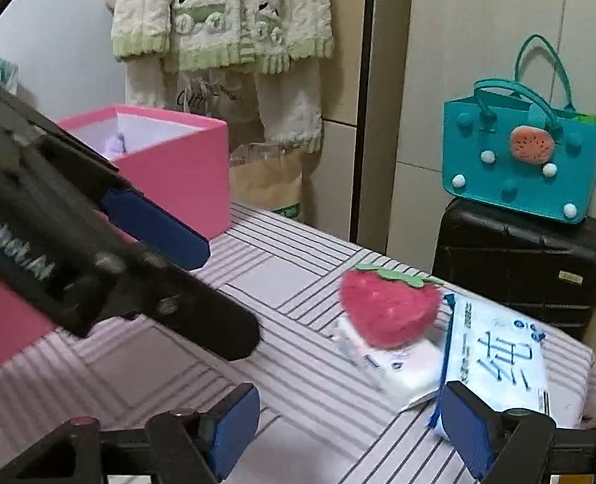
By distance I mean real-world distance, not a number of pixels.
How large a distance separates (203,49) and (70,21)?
0.68 m

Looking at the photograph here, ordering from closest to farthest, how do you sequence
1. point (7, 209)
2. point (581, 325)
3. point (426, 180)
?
1. point (7, 209)
2. point (581, 325)
3. point (426, 180)

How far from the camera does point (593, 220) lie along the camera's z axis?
777 mm

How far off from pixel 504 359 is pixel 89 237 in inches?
9.27

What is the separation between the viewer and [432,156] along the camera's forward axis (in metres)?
1.01

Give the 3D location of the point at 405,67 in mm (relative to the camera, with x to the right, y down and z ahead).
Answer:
(236, -406, 979)

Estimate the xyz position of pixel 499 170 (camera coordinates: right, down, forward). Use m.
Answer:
(0.364, -0.137, 0.770)

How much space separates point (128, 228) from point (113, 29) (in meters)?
0.86

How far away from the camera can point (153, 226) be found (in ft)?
0.65

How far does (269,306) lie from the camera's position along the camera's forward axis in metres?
0.34

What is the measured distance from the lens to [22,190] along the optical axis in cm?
9.2

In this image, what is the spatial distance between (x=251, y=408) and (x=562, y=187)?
2.506ft

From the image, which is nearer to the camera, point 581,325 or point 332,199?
point 581,325

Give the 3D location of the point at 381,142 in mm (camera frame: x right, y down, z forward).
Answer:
(216, -267, 1179)

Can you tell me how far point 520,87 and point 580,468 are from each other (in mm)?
641

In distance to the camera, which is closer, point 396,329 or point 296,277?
point 396,329

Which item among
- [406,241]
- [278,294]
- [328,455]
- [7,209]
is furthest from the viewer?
[406,241]

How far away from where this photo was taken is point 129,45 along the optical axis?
0.85 m

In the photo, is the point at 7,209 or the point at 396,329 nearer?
the point at 7,209

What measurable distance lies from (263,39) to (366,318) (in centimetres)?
94.9

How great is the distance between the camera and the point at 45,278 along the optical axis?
96mm

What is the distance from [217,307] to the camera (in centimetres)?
13.8

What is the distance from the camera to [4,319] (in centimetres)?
26.8
